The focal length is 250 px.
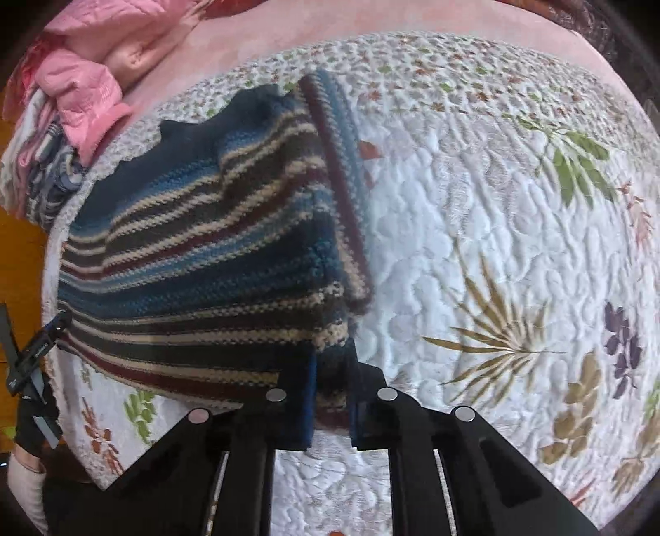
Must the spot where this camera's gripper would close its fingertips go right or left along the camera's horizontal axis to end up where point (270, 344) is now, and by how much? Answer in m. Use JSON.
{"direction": "left", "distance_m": 0.035}

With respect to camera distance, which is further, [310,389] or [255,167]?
[255,167]

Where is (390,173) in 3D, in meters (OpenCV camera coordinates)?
(0.042, -0.074, 0.161)

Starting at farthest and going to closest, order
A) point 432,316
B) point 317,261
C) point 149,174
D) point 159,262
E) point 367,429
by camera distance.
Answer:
point 149,174
point 159,262
point 432,316
point 317,261
point 367,429

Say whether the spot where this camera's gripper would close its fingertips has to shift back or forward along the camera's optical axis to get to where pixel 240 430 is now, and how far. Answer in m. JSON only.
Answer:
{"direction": "back", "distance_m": 0.070}

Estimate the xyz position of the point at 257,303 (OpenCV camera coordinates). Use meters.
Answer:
(-0.042, 0.013, 0.141)

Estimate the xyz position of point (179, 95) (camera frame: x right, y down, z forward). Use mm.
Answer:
(-231, -285, 256)

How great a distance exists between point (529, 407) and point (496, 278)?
0.317 feet

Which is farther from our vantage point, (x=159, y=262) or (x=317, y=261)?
(x=159, y=262)

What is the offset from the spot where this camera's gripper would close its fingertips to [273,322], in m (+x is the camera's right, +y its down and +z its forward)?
(-0.032, -0.014, 0.008)

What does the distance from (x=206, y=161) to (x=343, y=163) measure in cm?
11.3

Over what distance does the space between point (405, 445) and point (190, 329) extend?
0.155 meters

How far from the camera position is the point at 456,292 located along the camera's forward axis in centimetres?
14.2

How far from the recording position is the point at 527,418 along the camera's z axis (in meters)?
0.117

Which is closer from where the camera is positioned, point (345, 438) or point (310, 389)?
point (310, 389)

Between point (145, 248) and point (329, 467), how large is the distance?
0.742ft

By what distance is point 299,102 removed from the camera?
0.465ft

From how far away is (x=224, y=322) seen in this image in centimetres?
14.8

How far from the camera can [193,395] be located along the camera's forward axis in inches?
5.97

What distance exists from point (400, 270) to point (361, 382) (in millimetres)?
86

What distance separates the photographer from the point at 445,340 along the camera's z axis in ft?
0.462

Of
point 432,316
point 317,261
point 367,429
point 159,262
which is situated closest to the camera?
point 367,429

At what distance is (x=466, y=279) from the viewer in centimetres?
14.2

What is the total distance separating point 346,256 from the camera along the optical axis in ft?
0.433

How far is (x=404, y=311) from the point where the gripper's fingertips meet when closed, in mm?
52

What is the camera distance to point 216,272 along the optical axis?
15.2 centimetres

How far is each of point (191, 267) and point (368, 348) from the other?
13.2 cm
